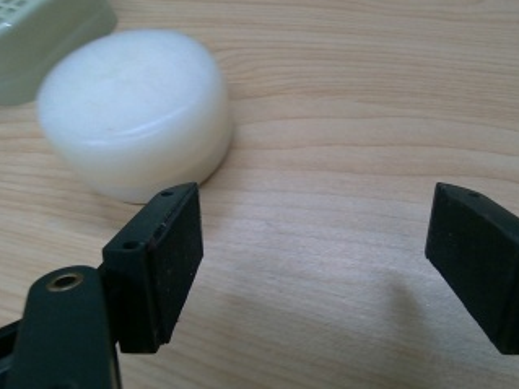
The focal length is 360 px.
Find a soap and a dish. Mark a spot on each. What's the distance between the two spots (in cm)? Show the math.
Soap: at (135, 113), depth ≈ 11.2 cm
Dish: at (18, 39), depth ≈ 15.6 cm
Offset across the image ≈ 8.3 cm
Depth offset = 15.6 − 11.2 = 4.4 cm
Total distance = √(offset across the image² + depth offset²) = √(8.3² + 4.4²) = 9.4 cm
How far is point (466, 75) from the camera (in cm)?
16.9
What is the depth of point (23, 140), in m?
0.158
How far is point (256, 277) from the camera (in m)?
0.121
